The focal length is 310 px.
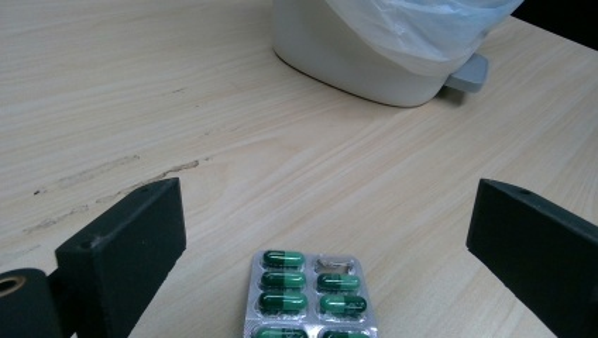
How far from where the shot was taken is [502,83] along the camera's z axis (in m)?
0.34

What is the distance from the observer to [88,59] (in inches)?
10.31

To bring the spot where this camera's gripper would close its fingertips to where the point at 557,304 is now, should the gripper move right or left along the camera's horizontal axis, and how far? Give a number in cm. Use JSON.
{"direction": "right", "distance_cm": 4.7}

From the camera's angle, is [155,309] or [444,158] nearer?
[155,309]

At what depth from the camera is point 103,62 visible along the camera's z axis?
26.2 centimetres

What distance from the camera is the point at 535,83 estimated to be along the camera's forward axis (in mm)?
354

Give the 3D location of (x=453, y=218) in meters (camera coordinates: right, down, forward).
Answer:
(0.102, 0.033, 0.202)

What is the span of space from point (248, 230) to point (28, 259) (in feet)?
0.35

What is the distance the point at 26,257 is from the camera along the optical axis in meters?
0.15

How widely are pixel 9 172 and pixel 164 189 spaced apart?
0.16 m

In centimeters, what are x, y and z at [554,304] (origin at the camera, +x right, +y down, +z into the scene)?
(5.6, 3.0, 6.7)

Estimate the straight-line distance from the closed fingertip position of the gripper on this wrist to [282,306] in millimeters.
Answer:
59

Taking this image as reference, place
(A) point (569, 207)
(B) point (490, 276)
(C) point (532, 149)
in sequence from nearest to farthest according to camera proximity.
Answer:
(B) point (490, 276) < (A) point (569, 207) < (C) point (532, 149)

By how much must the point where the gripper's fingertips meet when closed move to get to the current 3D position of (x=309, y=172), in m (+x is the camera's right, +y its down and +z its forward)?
(-0.002, -0.005, 0.098)

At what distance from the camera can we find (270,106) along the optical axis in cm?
25.2

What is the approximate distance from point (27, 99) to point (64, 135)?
53 millimetres

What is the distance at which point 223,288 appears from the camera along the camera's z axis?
151 mm

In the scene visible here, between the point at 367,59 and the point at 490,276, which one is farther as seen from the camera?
the point at 367,59

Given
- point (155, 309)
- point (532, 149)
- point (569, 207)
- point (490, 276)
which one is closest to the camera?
point (155, 309)

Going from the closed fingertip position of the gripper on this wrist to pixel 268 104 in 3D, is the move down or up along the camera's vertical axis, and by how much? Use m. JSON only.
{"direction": "up", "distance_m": 0.061}

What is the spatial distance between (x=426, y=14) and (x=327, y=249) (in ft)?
0.53

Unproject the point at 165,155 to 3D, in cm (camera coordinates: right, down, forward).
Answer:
(-8.8, -0.9, 20.1)

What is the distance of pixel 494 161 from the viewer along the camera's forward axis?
248 mm

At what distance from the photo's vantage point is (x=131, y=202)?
76mm

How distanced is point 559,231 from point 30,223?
217 mm

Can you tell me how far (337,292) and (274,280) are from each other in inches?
1.24

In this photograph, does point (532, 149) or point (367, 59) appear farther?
point (532, 149)
